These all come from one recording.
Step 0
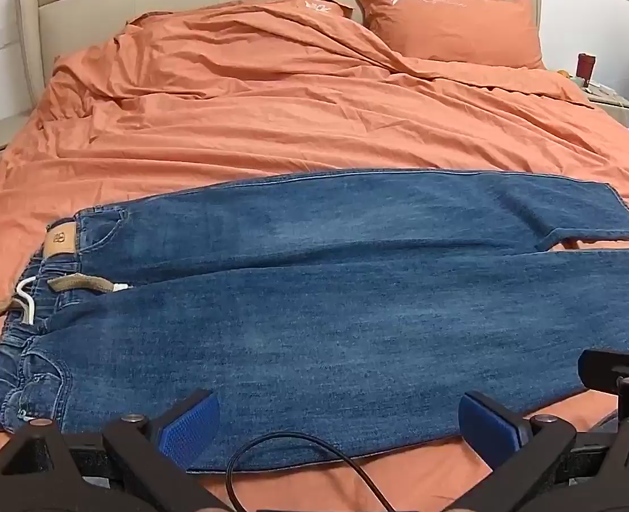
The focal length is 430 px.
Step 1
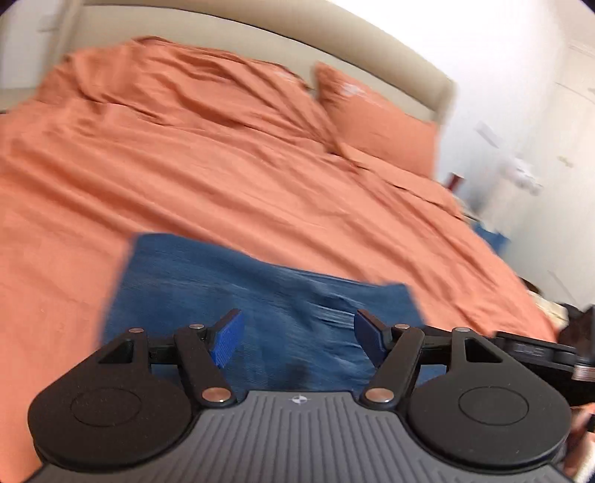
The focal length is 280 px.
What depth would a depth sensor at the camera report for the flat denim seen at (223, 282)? I'd estimate 263 mm.
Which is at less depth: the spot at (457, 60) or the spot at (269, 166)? the spot at (269, 166)
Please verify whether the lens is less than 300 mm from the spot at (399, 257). no
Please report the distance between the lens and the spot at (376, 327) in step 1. It's about 105 mm away.
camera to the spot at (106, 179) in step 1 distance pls It's 312 mm away.
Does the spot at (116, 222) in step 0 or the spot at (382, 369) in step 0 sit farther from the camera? Looks like the spot at (116, 222) in step 0.
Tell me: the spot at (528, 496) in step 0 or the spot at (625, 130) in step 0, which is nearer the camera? That's the spot at (528, 496) in step 0.
